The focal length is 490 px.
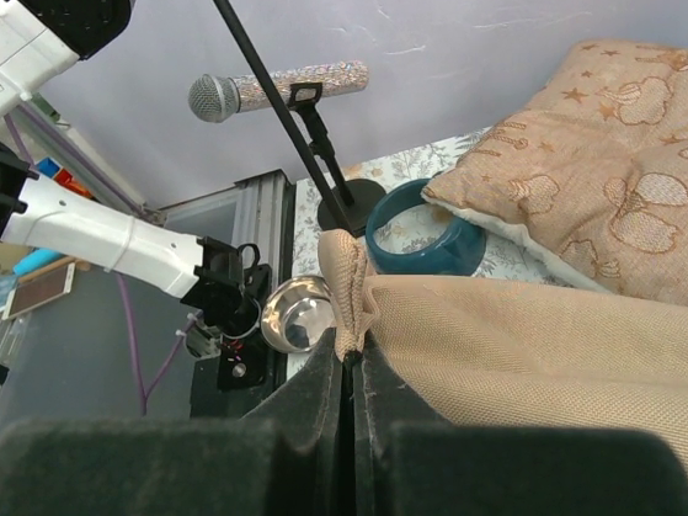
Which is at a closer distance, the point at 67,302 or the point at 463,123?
the point at 463,123

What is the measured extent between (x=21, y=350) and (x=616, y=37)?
1.080 m

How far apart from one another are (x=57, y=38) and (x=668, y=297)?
55.5 centimetres

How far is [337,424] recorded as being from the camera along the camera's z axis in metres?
0.077

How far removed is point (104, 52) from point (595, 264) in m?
0.705

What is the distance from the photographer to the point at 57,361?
2.601 feet

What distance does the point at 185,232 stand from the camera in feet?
2.892

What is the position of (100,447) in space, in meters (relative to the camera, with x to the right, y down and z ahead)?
(-0.017, 0.013, 0.033)

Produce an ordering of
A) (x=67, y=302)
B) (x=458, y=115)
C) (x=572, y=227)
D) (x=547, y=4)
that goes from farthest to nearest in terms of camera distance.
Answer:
1. (x=67, y=302)
2. (x=458, y=115)
3. (x=547, y=4)
4. (x=572, y=227)

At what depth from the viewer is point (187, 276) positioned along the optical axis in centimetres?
56.4

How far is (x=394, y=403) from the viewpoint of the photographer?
0.281 feet

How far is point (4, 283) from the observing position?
2.206 m

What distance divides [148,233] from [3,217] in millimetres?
137

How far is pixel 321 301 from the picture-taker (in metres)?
0.672

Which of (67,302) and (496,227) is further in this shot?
(67,302)

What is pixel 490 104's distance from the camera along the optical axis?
0.784 m

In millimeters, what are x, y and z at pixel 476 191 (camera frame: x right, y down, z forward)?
(154, -77, 560)

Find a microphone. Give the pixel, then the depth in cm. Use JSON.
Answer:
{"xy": [250, 94], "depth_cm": 53.9}
